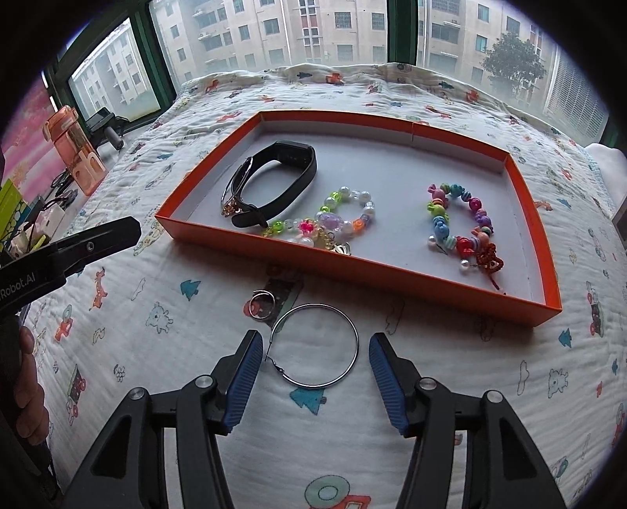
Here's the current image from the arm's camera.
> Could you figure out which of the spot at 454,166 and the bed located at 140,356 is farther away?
the spot at 454,166
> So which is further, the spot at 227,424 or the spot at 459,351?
the spot at 459,351
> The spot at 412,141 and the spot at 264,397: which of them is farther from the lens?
the spot at 412,141
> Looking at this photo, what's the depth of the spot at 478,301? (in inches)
~4.4 inches
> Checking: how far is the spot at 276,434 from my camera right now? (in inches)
~4.0 inches
